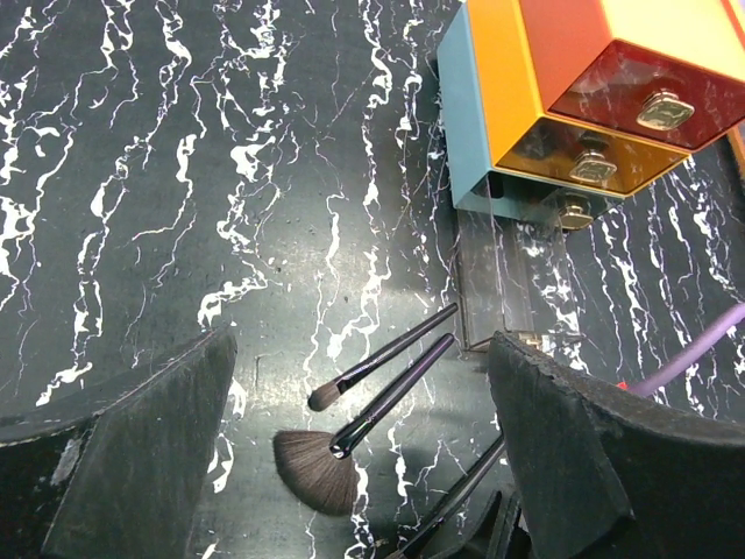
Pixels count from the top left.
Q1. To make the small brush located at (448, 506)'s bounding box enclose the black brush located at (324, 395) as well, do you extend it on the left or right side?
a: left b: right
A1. a

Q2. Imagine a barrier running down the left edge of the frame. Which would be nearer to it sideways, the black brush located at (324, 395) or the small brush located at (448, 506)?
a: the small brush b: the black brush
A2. b

